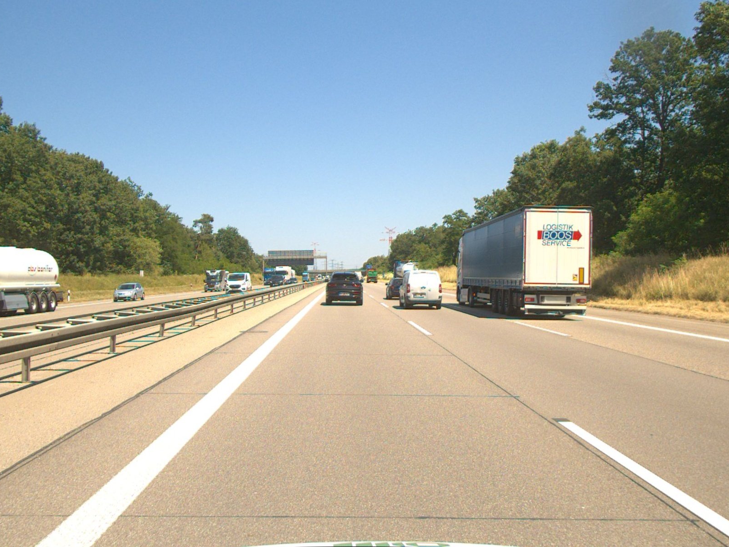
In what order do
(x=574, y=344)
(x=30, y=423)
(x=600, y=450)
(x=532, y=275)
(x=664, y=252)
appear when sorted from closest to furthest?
1. (x=600, y=450)
2. (x=30, y=423)
3. (x=574, y=344)
4. (x=532, y=275)
5. (x=664, y=252)

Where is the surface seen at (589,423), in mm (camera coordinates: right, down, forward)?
(2391, 1512, 7853)

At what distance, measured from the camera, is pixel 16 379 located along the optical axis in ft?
35.9

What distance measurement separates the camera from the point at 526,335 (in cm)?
1977

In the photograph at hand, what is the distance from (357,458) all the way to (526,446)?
63.7 inches

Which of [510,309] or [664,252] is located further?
[664,252]

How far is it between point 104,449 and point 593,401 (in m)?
5.93

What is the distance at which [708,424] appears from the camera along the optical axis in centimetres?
790

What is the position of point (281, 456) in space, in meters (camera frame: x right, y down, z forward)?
(-0.71, 1.50, 6.33)

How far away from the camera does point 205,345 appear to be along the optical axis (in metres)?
16.2

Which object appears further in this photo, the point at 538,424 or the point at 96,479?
the point at 538,424

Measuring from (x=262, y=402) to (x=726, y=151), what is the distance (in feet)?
125

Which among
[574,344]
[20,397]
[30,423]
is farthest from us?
[574,344]

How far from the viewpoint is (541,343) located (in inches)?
685

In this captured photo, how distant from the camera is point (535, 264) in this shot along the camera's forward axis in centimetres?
2632

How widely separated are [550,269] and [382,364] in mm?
15076

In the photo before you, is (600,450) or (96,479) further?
(600,450)

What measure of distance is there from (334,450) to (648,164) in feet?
205

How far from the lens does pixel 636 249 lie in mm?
50609

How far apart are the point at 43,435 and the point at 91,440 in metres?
0.64

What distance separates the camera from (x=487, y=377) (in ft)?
37.7

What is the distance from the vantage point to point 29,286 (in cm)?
3779

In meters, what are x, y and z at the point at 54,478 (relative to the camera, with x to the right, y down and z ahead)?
(-2.36, 1.49, 5.58)
